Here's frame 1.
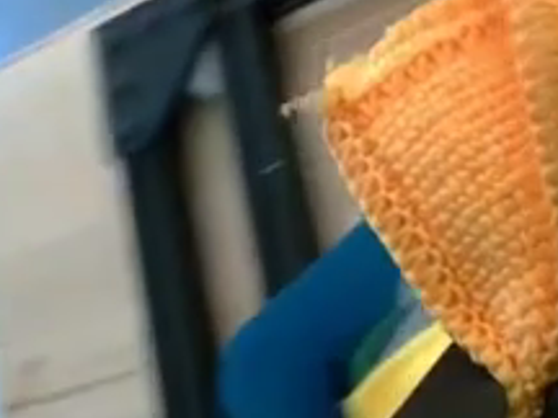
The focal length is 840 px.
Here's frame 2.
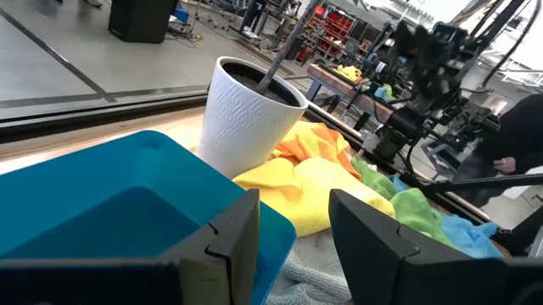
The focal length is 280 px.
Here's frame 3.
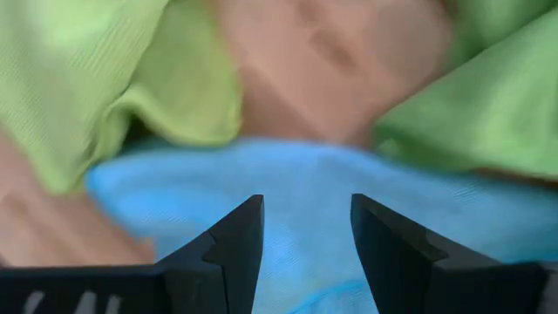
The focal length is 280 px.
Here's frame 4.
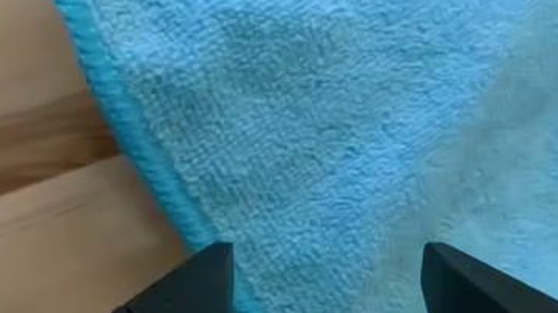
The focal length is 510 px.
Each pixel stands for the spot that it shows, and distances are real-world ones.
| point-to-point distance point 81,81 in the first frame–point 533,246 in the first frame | 0.334 meters |
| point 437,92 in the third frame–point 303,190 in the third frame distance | 0.082 meters |
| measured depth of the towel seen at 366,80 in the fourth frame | 0.138 meters |
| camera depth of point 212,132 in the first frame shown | 0.350 meters |
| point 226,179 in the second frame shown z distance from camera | 0.278 meters |
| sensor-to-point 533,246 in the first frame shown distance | 0.094 meters |
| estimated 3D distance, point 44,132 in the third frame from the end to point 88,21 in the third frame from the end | 3.545 meters |
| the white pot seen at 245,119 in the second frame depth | 0.324 meters |
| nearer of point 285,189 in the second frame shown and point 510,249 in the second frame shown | point 285,189 in the second frame shown |
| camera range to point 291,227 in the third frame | 0.161 meters |
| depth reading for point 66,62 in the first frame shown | 0.409 meters |
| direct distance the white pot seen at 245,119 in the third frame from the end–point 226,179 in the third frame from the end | 0.082 meters |
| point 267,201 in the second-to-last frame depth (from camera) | 0.160 meters |
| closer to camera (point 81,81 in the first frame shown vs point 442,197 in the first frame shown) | point 442,197 in the first frame shown |
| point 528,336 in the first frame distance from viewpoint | 0.090 meters |
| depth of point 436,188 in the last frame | 0.148 meters |
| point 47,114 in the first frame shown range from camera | 0.412 meters |
